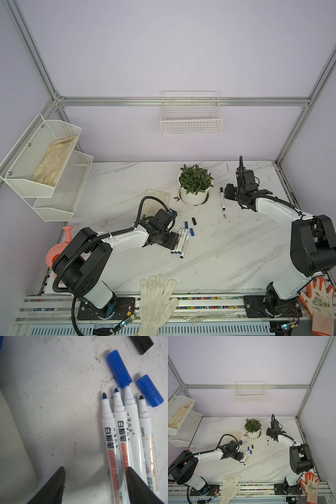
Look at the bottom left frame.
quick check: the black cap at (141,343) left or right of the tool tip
Right for the black cap at (141,343).
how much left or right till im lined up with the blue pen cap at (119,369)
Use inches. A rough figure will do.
1 in to the right, approximately.
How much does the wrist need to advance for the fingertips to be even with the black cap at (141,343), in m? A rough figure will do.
0.06 m along the approach axis.
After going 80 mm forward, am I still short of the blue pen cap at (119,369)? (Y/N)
N
